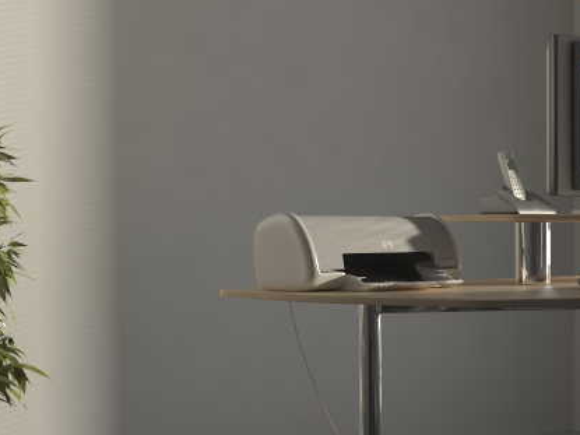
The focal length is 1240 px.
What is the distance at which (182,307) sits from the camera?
4.12 m

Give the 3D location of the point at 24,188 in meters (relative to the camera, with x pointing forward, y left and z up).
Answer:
(3.87, 0.79, 0.09)

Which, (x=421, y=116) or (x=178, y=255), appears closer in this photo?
(x=178, y=255)

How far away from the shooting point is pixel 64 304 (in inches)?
155

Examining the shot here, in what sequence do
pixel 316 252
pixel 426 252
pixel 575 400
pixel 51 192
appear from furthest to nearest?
1. pixel 575 400
2. pixel 51 192
3. pixel 426 252
4. pixel 316 252

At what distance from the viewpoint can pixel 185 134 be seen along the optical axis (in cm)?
413

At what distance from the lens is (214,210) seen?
418cm

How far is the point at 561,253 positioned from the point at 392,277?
2424 millimetres

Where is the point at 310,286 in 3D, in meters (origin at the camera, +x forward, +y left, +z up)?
(2.49, -0.04, -0.14)

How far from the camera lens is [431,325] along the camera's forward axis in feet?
15.1

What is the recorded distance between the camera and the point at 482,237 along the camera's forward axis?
473 centimetres

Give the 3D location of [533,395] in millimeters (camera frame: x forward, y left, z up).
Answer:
(4846, -965, -707)

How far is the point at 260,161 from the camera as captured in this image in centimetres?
426

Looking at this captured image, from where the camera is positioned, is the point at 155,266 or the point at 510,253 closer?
the point at 155,266

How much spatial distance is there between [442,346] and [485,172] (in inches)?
27.2

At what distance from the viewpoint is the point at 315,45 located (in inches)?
172

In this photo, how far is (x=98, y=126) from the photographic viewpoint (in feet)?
13.1

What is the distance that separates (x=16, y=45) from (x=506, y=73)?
74.8 inches

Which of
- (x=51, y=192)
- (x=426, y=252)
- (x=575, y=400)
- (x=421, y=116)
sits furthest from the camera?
(x=575, y=400)

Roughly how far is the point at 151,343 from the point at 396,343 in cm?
95

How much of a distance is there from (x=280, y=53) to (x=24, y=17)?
2.86 ft

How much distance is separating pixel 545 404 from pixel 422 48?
1505 millimetres
